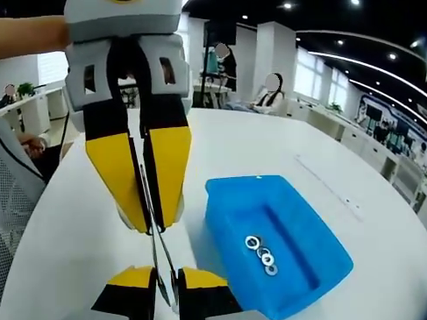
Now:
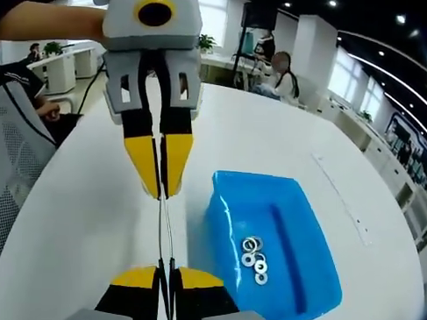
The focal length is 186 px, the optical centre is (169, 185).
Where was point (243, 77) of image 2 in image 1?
[211, 97]
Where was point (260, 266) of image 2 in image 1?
[267, 259]
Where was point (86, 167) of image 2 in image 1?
[79, 198]
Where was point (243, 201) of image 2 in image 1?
[236, 205]
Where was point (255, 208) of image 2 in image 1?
[249, 209]
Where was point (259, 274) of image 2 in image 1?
[268, 266]
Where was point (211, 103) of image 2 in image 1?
hidden
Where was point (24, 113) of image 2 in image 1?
[8, 148]
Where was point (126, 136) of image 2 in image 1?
moved
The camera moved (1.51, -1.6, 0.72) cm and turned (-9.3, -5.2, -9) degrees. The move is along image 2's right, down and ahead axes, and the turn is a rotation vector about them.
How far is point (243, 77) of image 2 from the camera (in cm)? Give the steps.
In image 1: (211, 97)
Lens distortion: too large to triangulate
Depth ≈ 189.4 cm
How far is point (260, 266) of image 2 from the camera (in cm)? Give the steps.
In image 1: (267, 259)
Lens distortion: too large to triangulate
Depth ≈ 17.0 cm
